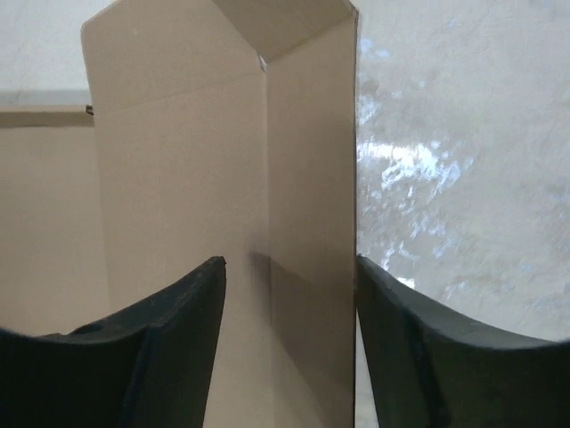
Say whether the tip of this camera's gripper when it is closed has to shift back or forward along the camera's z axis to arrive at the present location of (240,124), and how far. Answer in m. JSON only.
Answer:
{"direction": "forward", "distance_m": 0.022}

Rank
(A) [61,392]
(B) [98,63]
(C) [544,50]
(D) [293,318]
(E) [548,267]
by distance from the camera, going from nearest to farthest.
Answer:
(A) [61,392] → (D) [293,318] → (B) [98,63] → (C) [544,50] → (E) [548,267]

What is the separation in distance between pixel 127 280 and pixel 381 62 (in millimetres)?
269

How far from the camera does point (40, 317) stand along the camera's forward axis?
1.167ft

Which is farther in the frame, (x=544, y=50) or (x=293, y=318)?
(x=544, y=50)

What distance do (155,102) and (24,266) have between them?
262 mm

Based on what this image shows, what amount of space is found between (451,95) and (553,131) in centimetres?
9.2

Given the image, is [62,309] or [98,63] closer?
[98,63]

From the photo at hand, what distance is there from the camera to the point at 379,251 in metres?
0.32

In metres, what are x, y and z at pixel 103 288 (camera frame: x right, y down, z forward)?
(-0.187, 0.069, 0.346)

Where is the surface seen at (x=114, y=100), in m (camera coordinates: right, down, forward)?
(-0.119, -0.080, 0.233)

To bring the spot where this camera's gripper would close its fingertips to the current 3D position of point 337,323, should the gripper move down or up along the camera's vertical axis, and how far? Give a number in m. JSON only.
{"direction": "down", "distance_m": 0.025}

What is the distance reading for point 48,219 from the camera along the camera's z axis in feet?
1.11

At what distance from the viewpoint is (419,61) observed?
29.4 centimetres

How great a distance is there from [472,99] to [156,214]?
0.884 feet

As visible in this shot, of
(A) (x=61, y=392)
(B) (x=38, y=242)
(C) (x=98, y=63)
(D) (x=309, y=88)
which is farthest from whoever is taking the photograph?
(B) (x=38, y=242)

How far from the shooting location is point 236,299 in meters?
0.19

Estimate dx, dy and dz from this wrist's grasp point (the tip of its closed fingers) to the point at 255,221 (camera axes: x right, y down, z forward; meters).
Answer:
(-0.017, -0.017, 0.024)

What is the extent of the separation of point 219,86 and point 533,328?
34.0 cm

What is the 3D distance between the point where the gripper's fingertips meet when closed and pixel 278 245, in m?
0.02

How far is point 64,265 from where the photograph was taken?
0.34 metres

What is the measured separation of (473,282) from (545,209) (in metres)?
0.09

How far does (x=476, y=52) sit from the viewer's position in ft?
0.95

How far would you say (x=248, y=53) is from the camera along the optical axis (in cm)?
16.1

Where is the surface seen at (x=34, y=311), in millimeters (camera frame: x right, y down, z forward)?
(-265, 94, 355)

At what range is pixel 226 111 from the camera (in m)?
0.17

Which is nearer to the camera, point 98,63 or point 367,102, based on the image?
point 98,63
